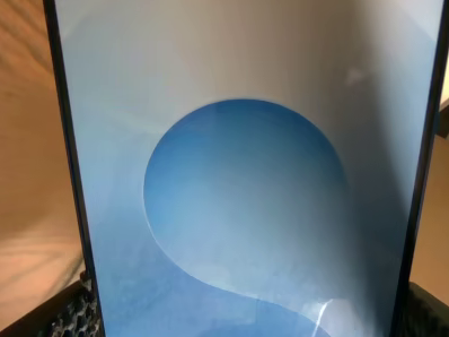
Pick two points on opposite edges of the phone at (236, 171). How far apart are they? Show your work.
Physical span ≈ 7.6 cm
Opposite edges: (71, 171), (425, 171)
Apparent span = 425 − 71 = 354 px
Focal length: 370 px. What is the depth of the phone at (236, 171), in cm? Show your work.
Depth = focal length × physical span ÷ apparent span = 370 × 7.6 ÷ 354 = 7.9 cm
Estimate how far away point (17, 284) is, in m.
0.399
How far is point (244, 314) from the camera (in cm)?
9.1
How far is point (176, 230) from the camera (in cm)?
8.4
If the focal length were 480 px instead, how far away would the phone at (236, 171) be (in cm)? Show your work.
Depth = focal length × physical span ÷ apparent span = 480 × 7.6 ÷ 354 = 10.3 cm
